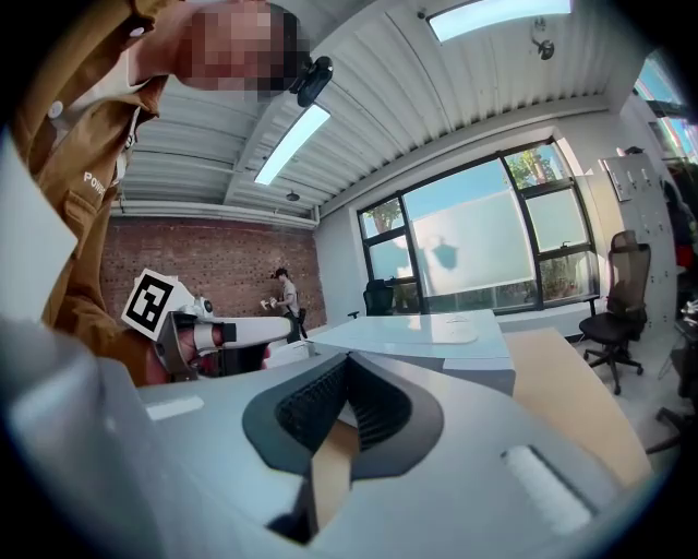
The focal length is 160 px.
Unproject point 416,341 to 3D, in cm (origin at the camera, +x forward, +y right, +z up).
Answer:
(30.4, 13.2, -13.0)

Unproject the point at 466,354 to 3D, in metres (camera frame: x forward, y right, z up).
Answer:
(0.204, 0.174, -0.117)

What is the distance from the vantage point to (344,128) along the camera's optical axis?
5.034ft

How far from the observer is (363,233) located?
10.307 ft

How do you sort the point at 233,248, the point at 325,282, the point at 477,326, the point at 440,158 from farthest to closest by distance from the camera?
the point at 325,282
the point at 233,248
the point at 440,158
the point at 477,326

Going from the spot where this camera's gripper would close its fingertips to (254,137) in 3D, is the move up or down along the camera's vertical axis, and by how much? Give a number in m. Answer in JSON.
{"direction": "up", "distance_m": 1.430}

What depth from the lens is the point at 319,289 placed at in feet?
11.747

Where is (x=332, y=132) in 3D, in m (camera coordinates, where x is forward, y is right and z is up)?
(1.573, -0.206, 1.669)

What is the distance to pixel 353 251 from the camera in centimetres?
297.9

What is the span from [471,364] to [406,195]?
2.892 m

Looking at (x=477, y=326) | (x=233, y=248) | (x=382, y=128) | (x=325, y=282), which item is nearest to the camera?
(x=477, y=326)

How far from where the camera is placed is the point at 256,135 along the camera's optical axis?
3.999ft

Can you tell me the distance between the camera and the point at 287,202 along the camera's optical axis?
2.928m

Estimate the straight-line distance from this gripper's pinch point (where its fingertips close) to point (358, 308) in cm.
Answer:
294.3

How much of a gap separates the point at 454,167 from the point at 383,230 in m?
1.543

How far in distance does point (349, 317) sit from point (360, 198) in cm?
223.6

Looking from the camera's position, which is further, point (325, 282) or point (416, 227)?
point (325, 282)

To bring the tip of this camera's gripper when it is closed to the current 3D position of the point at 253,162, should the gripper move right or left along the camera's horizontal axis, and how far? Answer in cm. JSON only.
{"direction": "left", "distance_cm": 124.9}

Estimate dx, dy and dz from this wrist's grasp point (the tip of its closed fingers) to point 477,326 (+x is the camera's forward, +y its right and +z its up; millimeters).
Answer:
(181, 272, -54)

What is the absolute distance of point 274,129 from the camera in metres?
1.355

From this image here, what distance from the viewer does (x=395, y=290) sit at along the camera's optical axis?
2.771m

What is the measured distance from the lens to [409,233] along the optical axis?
8.339 feet

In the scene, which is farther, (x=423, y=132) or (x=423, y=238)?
(x=423, y=238)

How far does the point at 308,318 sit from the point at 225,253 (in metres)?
1.971

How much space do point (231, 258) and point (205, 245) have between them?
481 mm

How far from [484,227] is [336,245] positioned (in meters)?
2.522
